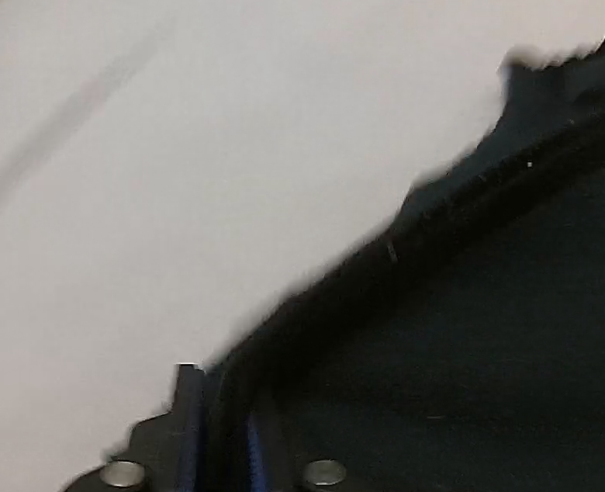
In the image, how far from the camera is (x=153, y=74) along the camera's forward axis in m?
0.369

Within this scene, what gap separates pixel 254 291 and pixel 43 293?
125mm

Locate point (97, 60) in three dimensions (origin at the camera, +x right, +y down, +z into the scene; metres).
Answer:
(-0.198, -0.190, 0.424)

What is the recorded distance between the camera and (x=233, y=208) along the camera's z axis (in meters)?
0.249

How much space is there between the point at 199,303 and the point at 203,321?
10 mm

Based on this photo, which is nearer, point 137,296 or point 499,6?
point 137,296

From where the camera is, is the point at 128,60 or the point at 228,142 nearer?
the point at 228,142

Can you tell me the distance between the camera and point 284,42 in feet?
1.159

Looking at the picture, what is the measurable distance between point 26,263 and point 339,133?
0.669 feet

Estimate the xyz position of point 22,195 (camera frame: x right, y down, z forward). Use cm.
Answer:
(-20.2, -3.9, 30.7)

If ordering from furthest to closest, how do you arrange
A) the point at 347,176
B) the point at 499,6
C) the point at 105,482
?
1. the point at 499,6
2. the point at 347,176
3. the point at 105,482

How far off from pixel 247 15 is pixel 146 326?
0.313 m

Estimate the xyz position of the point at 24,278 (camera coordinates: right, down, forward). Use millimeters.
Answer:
(-165, 18, 251)

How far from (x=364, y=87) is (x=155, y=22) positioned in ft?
0.913

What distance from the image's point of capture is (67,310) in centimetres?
22.9

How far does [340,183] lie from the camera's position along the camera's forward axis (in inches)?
9.63

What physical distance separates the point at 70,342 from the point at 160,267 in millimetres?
60

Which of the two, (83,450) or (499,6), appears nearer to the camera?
(83,450)

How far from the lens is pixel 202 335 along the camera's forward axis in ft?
0.669

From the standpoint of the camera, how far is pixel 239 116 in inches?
11.85

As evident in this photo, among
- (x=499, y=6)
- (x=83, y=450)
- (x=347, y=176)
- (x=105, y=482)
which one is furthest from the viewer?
(x=499, y=6)

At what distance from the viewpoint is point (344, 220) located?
228mm

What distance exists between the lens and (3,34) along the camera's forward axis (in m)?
0.635
